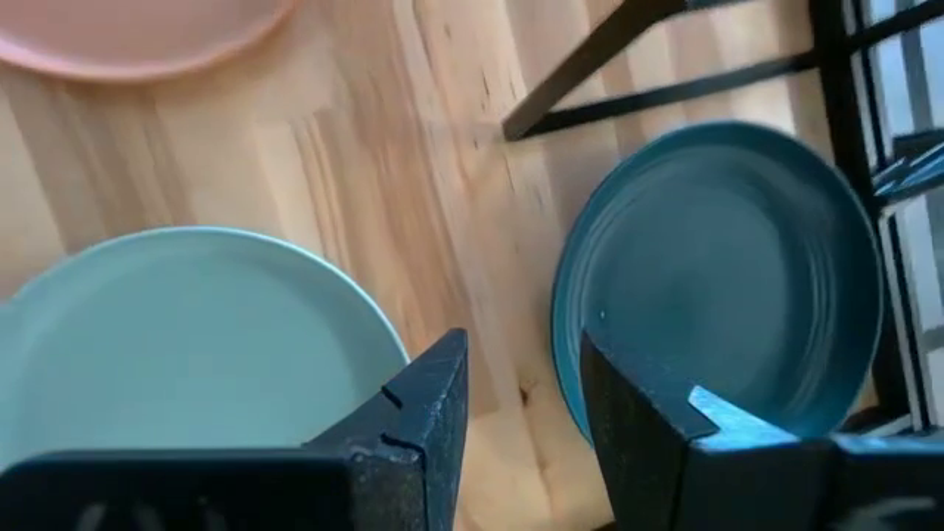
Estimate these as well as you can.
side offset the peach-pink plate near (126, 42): Left: 16.6 centimetres.
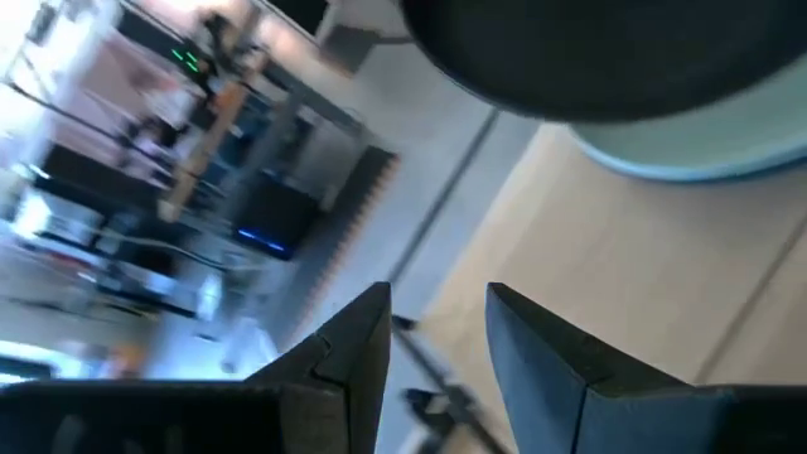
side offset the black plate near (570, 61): Right: 6.8 centimetres.
